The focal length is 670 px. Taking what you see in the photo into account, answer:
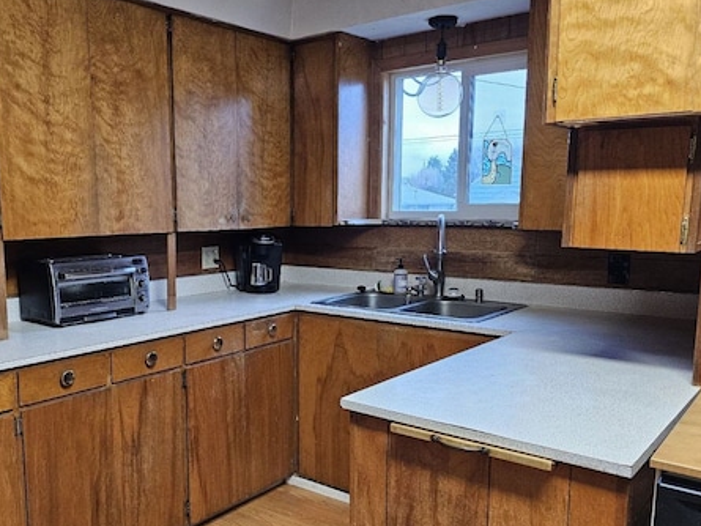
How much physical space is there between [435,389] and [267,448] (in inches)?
57.8

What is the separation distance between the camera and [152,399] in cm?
241

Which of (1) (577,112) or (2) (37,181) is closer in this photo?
(1) (577,112)

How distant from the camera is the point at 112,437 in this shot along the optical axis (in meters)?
2.27

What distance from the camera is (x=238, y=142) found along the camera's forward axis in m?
3.15

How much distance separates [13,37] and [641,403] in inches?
86.8

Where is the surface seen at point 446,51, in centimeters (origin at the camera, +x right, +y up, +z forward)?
(45, 100, 330)

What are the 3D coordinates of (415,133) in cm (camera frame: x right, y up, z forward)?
(32, 66, 353)

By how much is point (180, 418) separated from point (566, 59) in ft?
5.97

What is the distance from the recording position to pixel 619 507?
1310mm

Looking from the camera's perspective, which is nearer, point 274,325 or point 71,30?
point 71,30

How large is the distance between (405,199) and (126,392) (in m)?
1.85

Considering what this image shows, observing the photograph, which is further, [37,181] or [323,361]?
[323,361]

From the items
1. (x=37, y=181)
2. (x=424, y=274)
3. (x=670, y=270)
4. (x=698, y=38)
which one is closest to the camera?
(x=698, y=38)

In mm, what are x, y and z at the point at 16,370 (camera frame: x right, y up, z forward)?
(-1036, -333, 1969)

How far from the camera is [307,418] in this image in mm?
3065

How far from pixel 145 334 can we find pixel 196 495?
29.1 inches

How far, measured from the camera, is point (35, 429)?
6.66ft

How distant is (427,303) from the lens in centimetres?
320

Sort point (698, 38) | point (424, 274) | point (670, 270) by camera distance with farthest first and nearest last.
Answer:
point (424, 274) > point (670, 270) > point (698, 38)

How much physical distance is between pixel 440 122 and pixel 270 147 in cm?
85

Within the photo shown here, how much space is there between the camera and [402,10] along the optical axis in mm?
3062

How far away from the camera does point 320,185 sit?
3.38 metres
